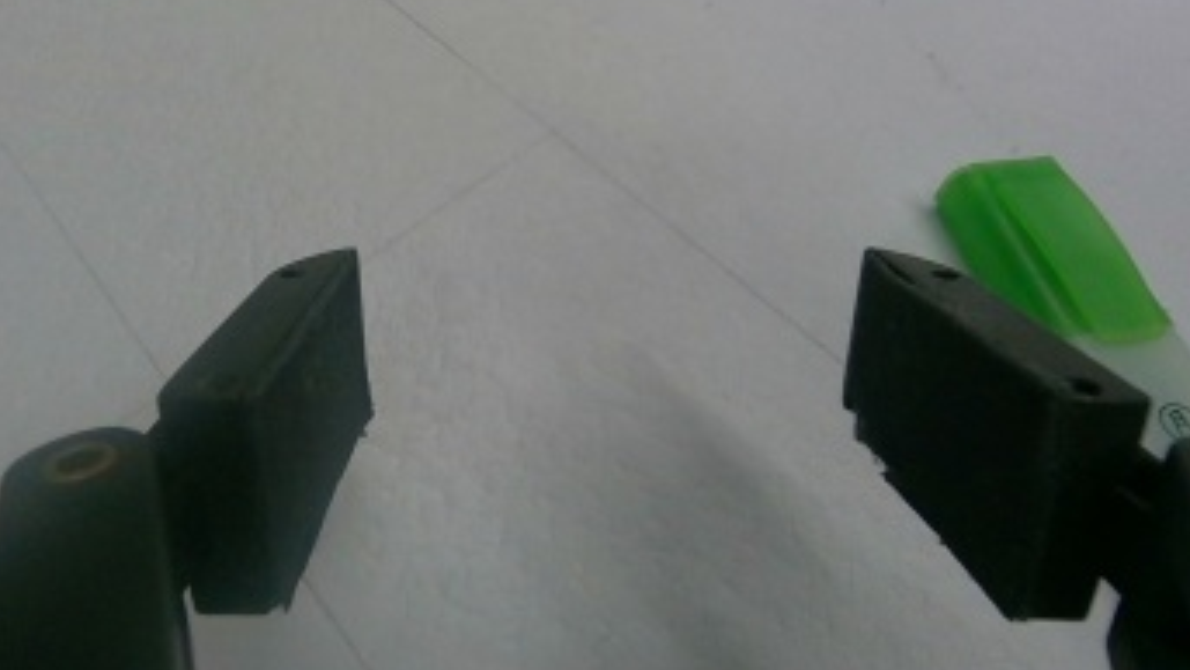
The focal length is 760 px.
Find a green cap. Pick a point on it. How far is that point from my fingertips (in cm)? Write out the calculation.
Where the fingertips would meet: at (599, 314), depth ~ 11.2 cm
Green cap: at (1046, 251), depth ~ 13.5 cm
Ahead = object depth - fingertip depth = 13.5 - 11.2 = 2.3 cm
Right of the fingertips ~ 8.3 cm
Down from the fingertips ~ -1.0 cm
Straight-line distance = sqrt(ahead**2 + right**2 + down**2) = sqrt(2.3**2 + 8.3**2 + (-1.0)**2) = 8.7 cm
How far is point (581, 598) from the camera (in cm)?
11.7
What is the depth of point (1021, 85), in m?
0.182
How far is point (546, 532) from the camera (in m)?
0.122
